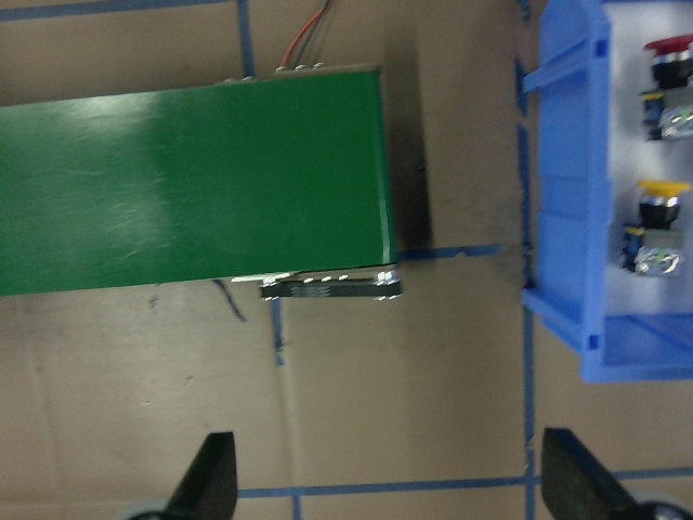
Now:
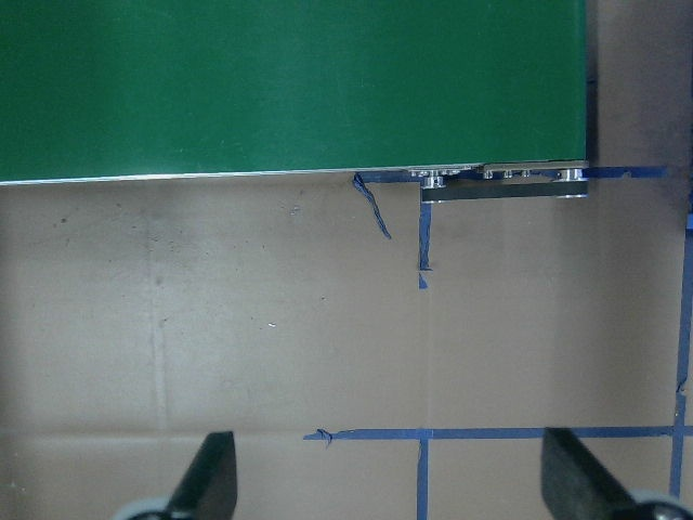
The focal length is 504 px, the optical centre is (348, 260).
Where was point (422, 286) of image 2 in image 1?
[280, 363]
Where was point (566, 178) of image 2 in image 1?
[378, 281]
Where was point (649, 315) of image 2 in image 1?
[492, 380]
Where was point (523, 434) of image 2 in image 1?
[384, 488]
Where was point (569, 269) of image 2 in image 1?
[414, 341]
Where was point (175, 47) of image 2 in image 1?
[4, 179]
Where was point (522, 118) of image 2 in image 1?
[331, 230]
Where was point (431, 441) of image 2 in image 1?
[303, 498]
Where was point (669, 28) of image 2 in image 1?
[495, 112]
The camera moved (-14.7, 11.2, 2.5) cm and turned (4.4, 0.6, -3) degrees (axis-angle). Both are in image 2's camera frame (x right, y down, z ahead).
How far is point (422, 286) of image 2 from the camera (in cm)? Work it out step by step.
In image 1: (280, 363)
Lens distortion: small
Corrected for the turn = (280, 363) rotated by (-4.4, -0.6, 3) degrees = (267, 400)
Parallax in x = 267 − 422 = -155 px
Pixels from centre = 267 − 348 = -81 px
Depth = (focal length × move right − pixels from centre × move ahead) / parallax = (504 × (-14.7) − (-81) × 2.5) / (-155) = (-7408.8 − (-202.5)) / (-155) = -7206.3 / (-155) = 46.5 cm
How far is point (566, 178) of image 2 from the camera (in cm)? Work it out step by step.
In image 1: (378, 281)
Lens distortion: small
Corrected for the turn = (378, 281) rotated by (-4.4, -0.6, 3) degrees = (371, 321)
Parallax in x = 371 − 566 = -195 px
Pixels from centre = 371 − 348 = 23 px
Depth = (focal length × move right − pixels from centre × move ahead) / parallax = (504 × (-14.7) − 23 × 2.5) / (-195) = (-7408.8 − 57.5) / (-195) = -7466.3 / (-195) = 38.3 cm
